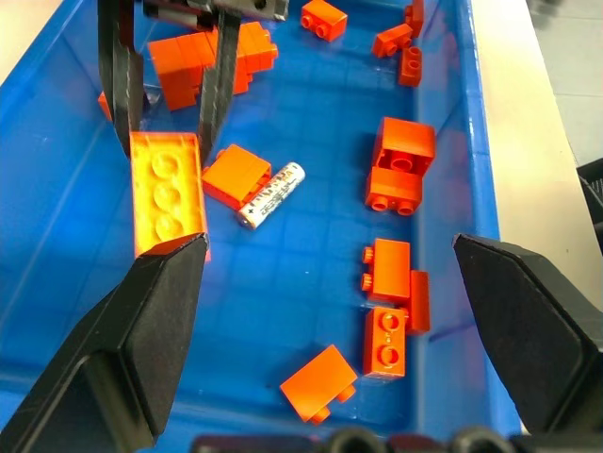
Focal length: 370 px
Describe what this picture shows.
A wrist-camera view looks down into a blue bin holding orange toy bricks and a battery, with another dark gripper holding a long brick at the upper left.
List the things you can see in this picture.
Toy bricks, a battery, a bin, gripper fingers
With the point at column 196, row 149 as zero, what's the depth of the point at column 366, row 186? Measure in centimetres. A rough figure will do.
about 4 centimeters
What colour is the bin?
Blue
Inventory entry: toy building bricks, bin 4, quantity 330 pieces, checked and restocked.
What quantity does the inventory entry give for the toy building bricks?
330 pieces
